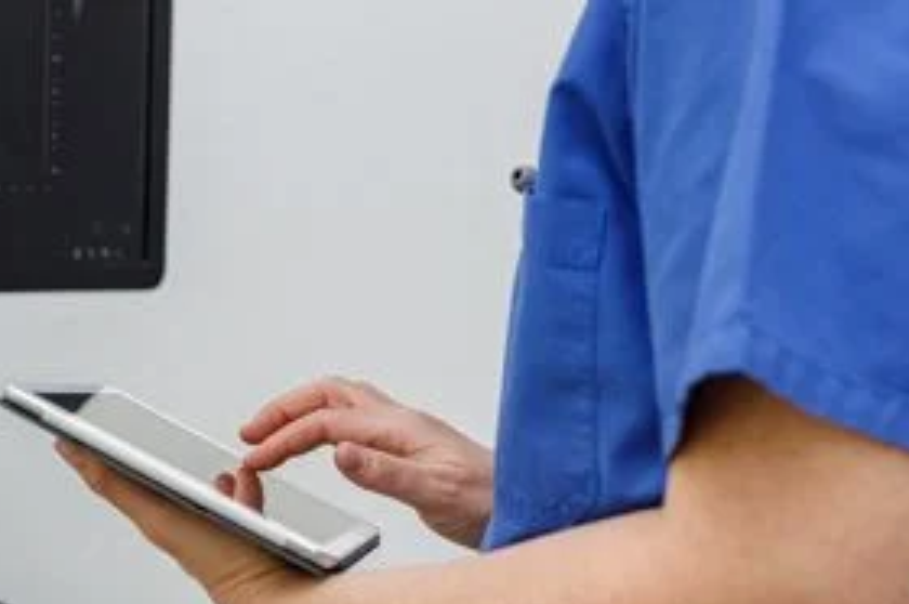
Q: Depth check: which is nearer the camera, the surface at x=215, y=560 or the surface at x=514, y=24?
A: the surface at x=215, y=560
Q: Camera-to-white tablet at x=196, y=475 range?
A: 1.57 meters
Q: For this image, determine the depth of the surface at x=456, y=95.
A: 2.52 meters
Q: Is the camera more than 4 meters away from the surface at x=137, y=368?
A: nope
